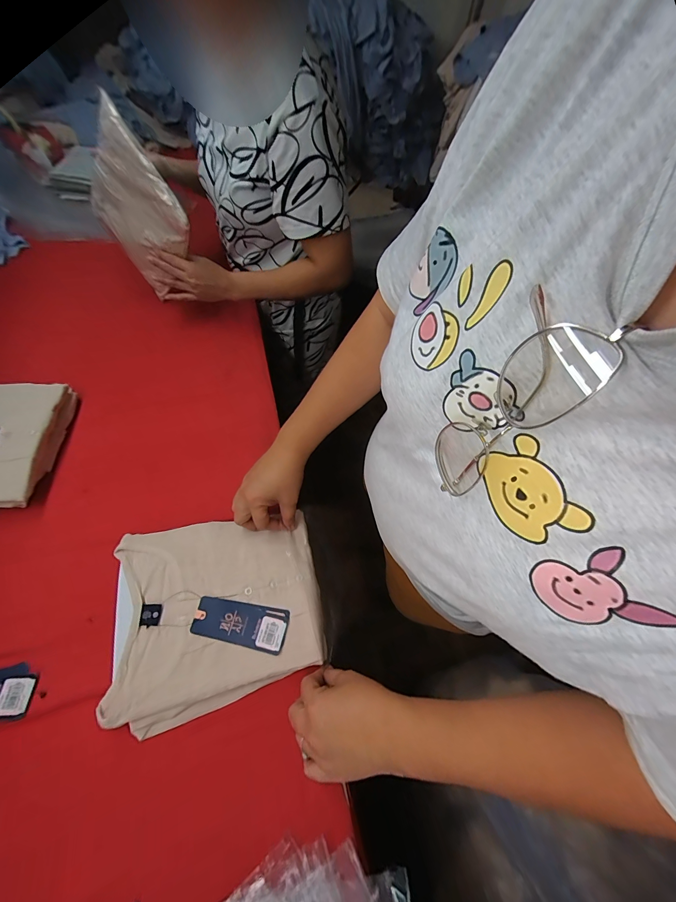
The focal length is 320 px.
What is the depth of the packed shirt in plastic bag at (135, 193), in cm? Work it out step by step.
Endpoints: (100, 89), (162, 299)
Actual size: about 39.0 cm
Size in pixels = sqrt((162 - 100)^2 + (299 - 89)^2) = 219 px
Distance = focal length * actual size / size in pixels = 320 * 39.0 / 219 = 57.0 cm
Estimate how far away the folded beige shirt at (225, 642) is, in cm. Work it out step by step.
Endpoints: (113, 642), (326, 644)
Actual size: about 29.3 cm
Size in pixels = sqrt((326 - 113)^2 + (644 - 642)^2) = 213 px
Distance = focal length * actual size / size in pixels = 320 * 29.3 / 213 = 44.0 cm
